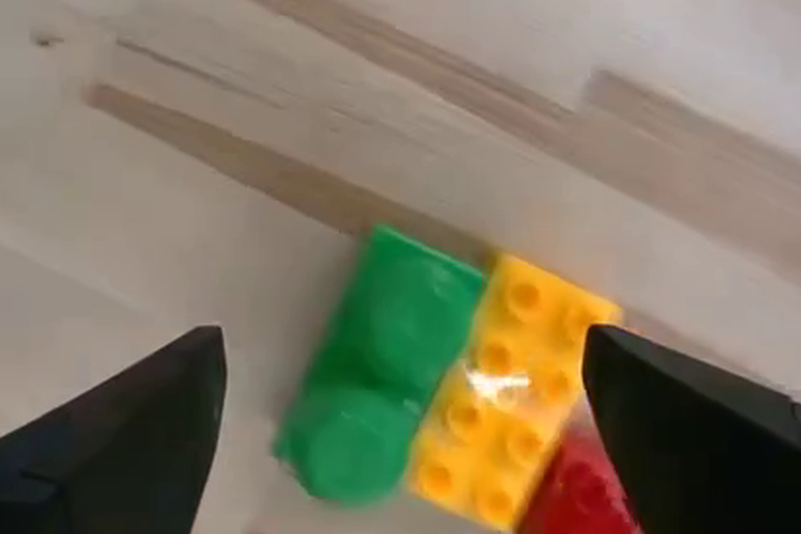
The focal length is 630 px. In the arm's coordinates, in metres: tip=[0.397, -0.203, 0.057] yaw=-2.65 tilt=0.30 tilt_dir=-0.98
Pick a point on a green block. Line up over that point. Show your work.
Green block: at (371, 386)
Going straight down, the gripper lands at: (405, 321)
Gap right in the picture ≈ -0.008 m
Gap up in the picture ≈ -0.016 m
Picture right, in the arm's axes = (cos(yaw), sin(yaw)) = (cos(-2.65), sin(-2.65)) = (-0.882, -0.472)
Picture up, in the arm's axes = (-sin(yaw), cos(yaw)) = (0.472, -0.882)
Move = gap right × picture right + gap up × picture up = -0.008 × (-0.882, -0.472) + (-0.016) × (0.472, -0.882) = (0.000, 0.018) m
New position = tip + move = (0.397, -0.203) + (0.000, 0.018) = (0.397, -0.185) m
Length of the move = √(0.000² + 0.018²) = 0.018 m
Lined up before moving (within 0.02 m)? 0.018 < 0.02, so yes
